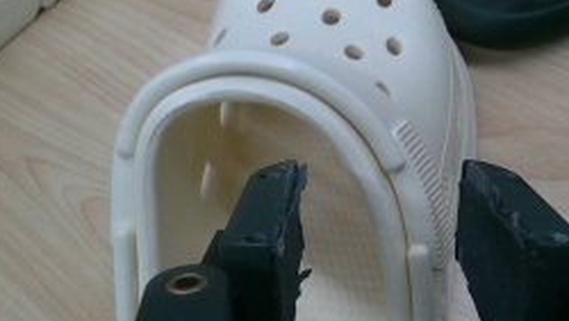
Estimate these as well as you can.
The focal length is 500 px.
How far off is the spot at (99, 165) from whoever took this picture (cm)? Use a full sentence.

The spot at (99, 165) appears at a camera distance of 25.3 cm.

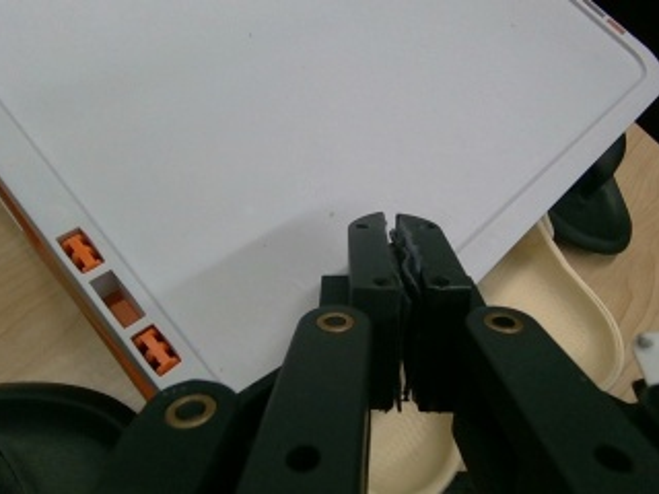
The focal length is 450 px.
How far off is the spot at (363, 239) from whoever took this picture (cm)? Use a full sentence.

The spot at (363, 239) appears at a camera distance of 9.2 cm.

